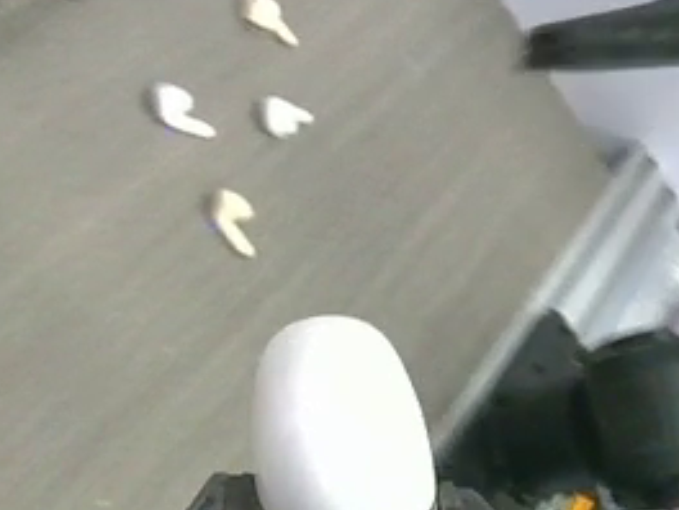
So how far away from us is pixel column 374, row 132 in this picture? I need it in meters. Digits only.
0.587
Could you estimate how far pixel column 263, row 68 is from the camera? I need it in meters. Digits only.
0.546
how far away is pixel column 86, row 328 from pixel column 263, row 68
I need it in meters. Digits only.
0.186
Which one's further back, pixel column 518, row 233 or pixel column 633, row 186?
pixel column 633, row 186
